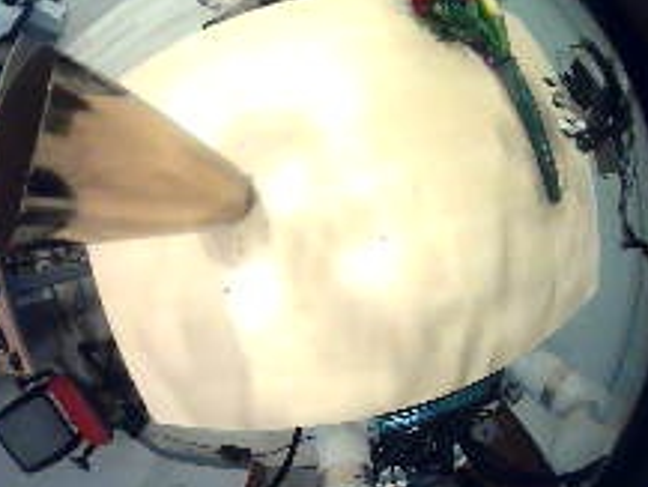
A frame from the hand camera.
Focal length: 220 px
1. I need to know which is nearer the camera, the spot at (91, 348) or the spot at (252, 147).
I'd say the spot at (252, 147).
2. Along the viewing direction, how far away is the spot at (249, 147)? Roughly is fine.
The depth is 30 cm.
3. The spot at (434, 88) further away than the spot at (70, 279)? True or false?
False.
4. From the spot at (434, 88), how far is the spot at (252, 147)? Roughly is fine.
31 cm
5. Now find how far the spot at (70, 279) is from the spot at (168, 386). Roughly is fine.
My estimate is 99 cm.
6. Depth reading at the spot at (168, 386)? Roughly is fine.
32 cm, roughly.
